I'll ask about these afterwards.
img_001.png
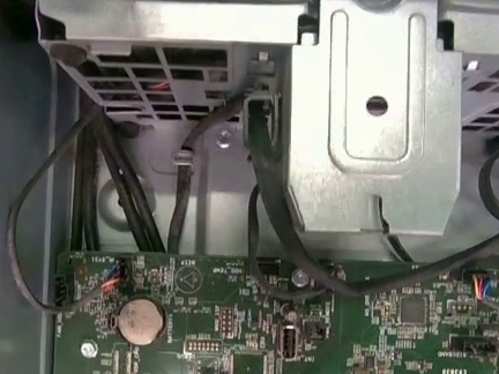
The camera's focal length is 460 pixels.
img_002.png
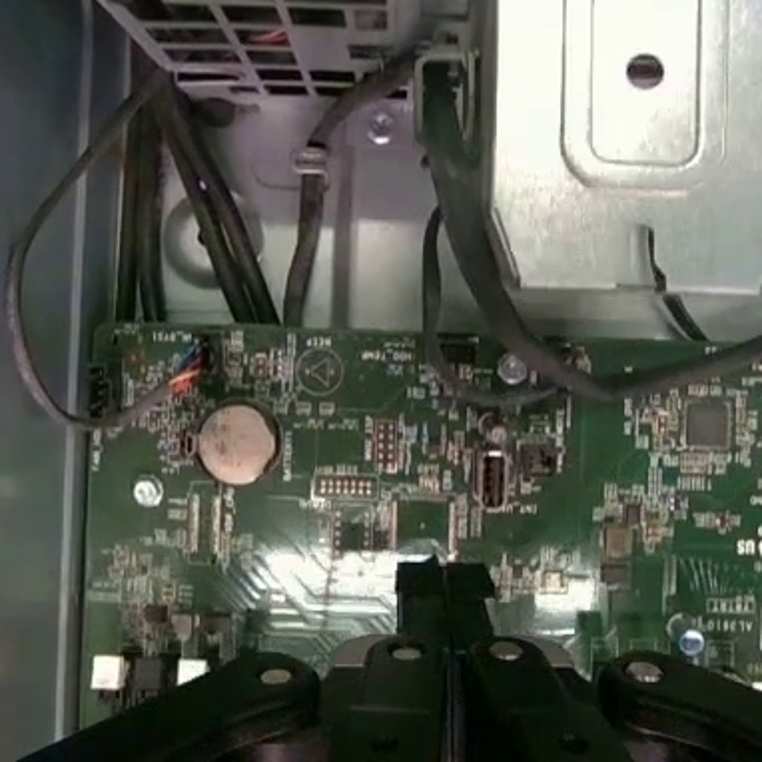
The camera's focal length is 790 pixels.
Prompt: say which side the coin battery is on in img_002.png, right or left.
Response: left

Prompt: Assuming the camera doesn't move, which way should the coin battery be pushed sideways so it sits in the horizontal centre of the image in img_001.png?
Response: right

